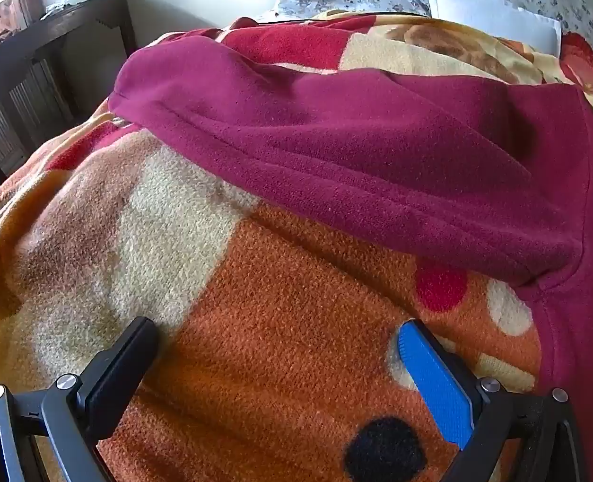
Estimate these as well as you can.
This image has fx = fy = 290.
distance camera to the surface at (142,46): 1110 mm
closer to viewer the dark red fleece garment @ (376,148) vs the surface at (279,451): the surface at (279,451)
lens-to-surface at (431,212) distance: 104 mm
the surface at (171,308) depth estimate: 101 mm
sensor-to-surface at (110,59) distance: 1145 mm
